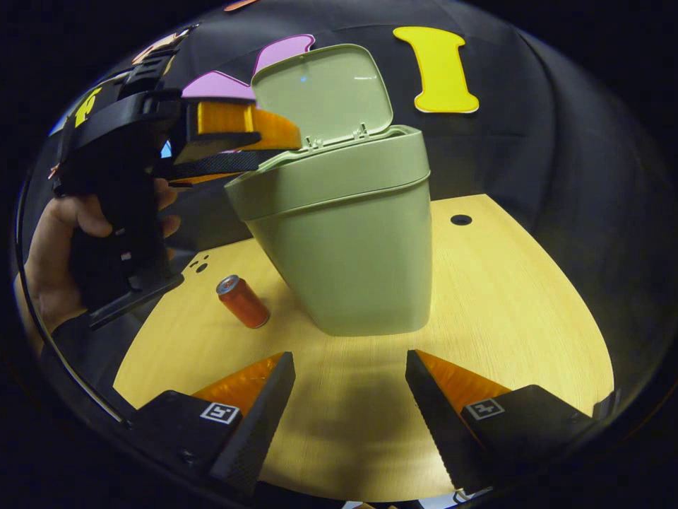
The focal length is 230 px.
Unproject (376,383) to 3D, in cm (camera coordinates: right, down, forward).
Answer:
(4.8, 18.7, 24.6)

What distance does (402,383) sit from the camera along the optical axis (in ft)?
0.77

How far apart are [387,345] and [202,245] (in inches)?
33.06

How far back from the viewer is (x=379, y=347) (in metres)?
0.29

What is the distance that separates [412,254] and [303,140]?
261mm

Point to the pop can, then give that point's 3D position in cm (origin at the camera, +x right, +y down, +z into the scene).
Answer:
(242,302), at (-16.8, 9.2, 36.2)

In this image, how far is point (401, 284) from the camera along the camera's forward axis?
0.23 m

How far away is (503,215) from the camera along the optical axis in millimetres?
437

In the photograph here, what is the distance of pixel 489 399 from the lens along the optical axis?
6.1cm

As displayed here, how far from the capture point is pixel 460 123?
0.38m

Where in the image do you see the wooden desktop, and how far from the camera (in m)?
[515, 297], 0.268 m

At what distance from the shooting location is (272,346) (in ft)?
1.16

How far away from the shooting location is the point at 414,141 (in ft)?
0.48

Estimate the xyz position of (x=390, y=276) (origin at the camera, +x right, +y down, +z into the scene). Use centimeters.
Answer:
(5.2, 2.4, 22.2)

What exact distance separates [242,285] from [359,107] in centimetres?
37.4

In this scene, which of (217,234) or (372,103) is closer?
(372,103)

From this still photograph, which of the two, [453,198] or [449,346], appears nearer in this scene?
[449,346]

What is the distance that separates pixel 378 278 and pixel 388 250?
1.65 inches
